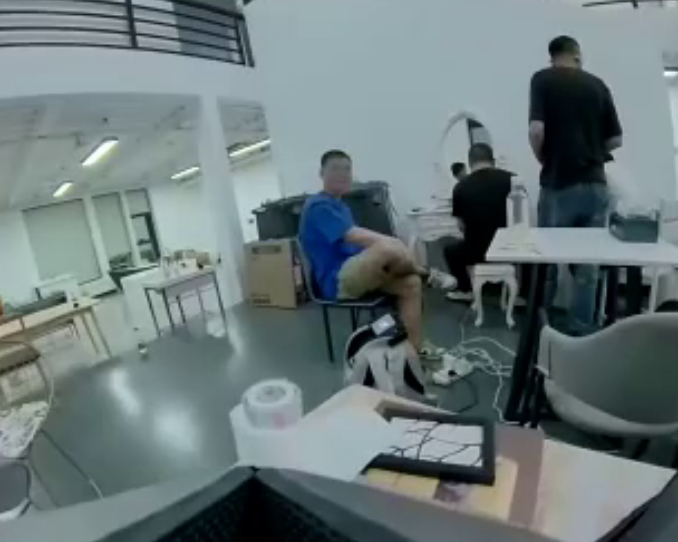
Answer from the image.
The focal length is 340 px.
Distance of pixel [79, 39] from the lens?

about 2.09 m

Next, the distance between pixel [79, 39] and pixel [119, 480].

about 3.43 m

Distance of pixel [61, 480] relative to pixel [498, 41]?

about 4.18 m

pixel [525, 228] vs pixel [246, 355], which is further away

pixel [246, 355]

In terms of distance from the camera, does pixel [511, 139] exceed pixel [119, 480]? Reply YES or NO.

YES

